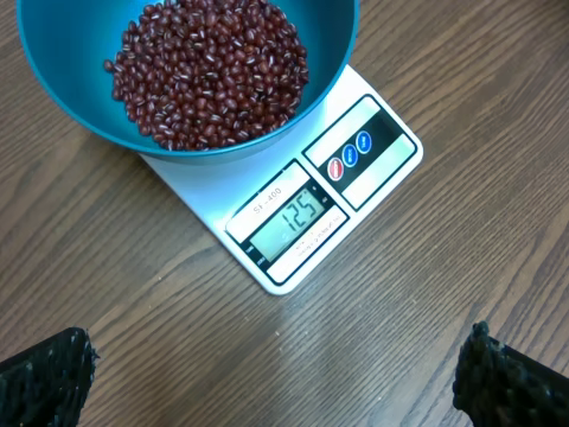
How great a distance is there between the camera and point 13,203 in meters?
0.27

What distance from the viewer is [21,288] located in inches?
10.00

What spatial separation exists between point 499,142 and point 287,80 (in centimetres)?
18.1

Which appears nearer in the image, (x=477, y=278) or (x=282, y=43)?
(x=282, y=43)

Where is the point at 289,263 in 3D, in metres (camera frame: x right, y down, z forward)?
(0.003, 0.033, 0.255)

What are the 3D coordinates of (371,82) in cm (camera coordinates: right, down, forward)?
(6.8, -10.3, 30.3)

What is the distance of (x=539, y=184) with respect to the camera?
29.7 cm

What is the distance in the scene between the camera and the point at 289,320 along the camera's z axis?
26.2 centimetres

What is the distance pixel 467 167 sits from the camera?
29.5 centimetres

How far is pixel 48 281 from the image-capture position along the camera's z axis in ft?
0.84

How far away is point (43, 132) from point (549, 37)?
412mm

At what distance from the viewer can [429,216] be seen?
285 millimetres

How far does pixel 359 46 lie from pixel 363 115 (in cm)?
7.2

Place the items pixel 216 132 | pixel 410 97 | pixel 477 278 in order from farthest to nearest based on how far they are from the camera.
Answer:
pixel 410 97
pixel 477 278
pixel 216 132

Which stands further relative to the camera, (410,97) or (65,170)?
(410,97)

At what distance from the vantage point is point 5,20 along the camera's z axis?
0.961ft

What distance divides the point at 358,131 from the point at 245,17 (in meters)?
0.11

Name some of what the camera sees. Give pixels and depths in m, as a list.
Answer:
- bowl [80,71]: 0.218 m
- scale [375,155]: 0.273 m
- display [292,220]: 0.259 m
- beans [211,64]: 0.234 m
